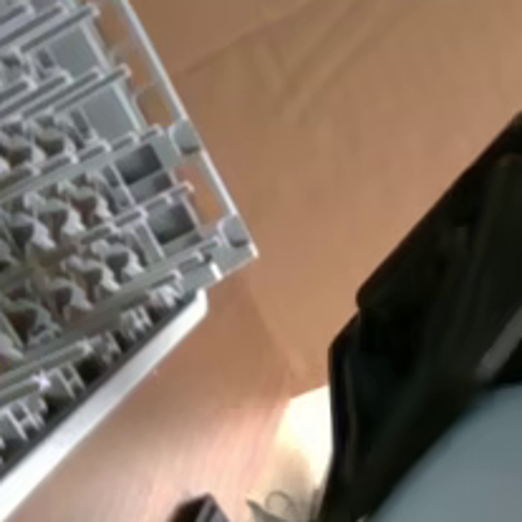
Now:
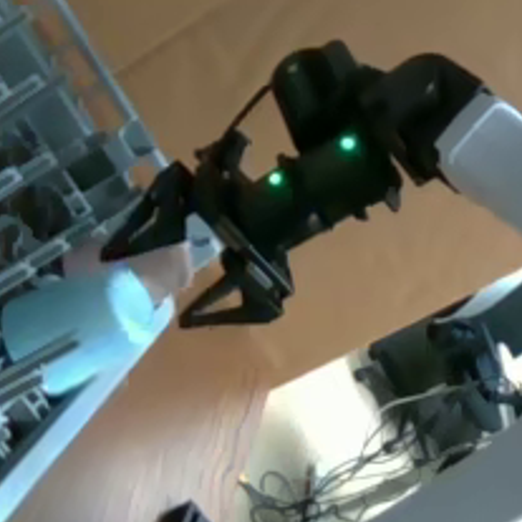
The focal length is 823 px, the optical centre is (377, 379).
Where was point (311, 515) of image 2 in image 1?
out of view
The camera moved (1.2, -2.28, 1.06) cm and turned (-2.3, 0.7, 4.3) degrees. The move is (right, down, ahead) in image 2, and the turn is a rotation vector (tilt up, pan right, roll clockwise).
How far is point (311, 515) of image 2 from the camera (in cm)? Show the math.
In image 1: out of view, so can't triangulate
Depth by eye ≈ 295.0 cm
